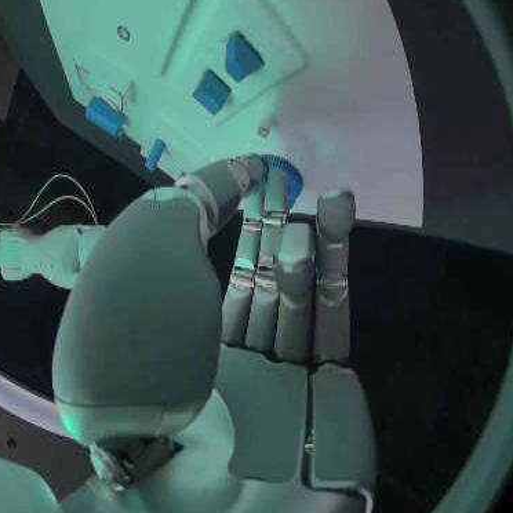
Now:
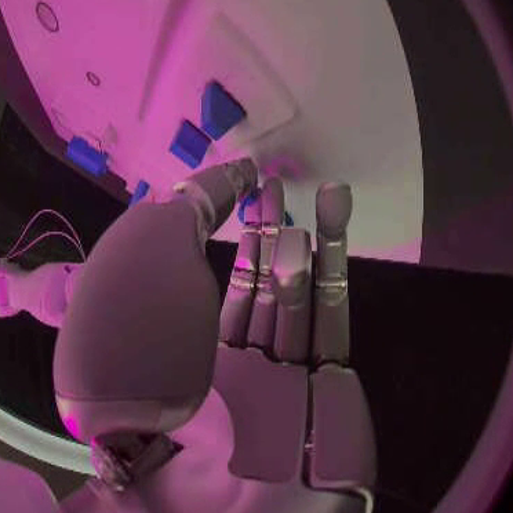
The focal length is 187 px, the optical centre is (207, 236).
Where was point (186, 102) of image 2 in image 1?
[210, 54]
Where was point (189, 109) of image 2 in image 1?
[213, 59]
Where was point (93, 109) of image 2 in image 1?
[117, 66]
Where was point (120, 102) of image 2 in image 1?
[147, 56]
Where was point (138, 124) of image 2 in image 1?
[161, 79]
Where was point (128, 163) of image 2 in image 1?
[146, 123]
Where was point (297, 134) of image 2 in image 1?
[307, 84]
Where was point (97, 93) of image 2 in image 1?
[124, 48]
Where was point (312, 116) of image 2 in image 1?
[320, 67]
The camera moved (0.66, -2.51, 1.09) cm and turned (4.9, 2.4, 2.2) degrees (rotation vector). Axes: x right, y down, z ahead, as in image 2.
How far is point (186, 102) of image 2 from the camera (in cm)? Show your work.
In image 1: (210, 54)
Lens distortion: too large to triangulate
Depth by eye ≈ 9.9 cm
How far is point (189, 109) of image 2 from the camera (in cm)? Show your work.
In image 1: (213, 59)
Lens distortion: too large to triangulate
Depth by eye ≈ 10.2 cm
